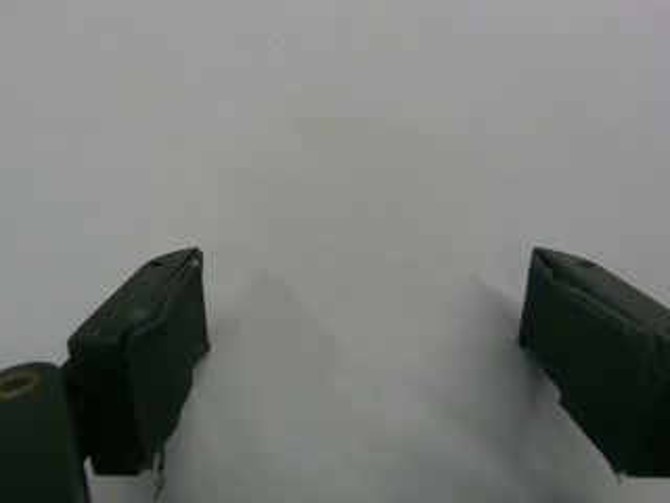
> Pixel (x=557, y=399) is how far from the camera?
3.9 inches.
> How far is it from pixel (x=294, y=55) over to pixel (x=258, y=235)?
2.8 inches.
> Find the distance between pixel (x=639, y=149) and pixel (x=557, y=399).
3.3 inches.
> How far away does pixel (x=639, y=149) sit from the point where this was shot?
5.3 inches.
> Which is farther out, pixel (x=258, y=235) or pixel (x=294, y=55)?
Pixel (x=294, y=55).
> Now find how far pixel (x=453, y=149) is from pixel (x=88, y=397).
4.4 inches.
